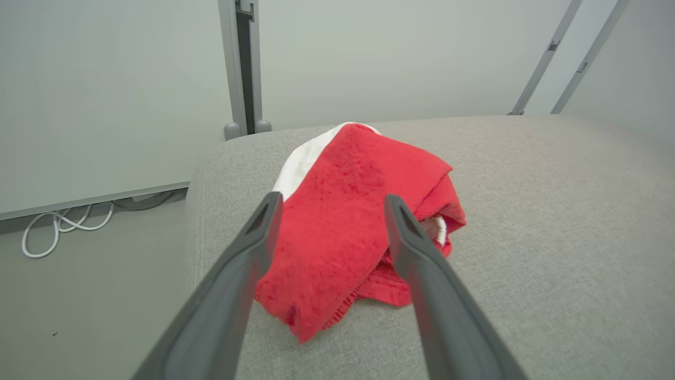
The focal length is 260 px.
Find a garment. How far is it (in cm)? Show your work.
Pixel: (352, 167)
Endpoints: (298, 340), (401, 142)
Apparent span = √((401 - 298)² + (340 - 142)²) = 223 px
Real span ≈ 14.7 cm
Distance = focal length × real span / apparent span = 260 × 14.7 / 223 = 17.1 cm
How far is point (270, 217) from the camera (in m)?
0.088
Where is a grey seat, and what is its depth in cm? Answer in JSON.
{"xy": [563, 255], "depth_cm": 25.7}
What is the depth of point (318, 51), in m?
0.622
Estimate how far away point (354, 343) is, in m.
0.177
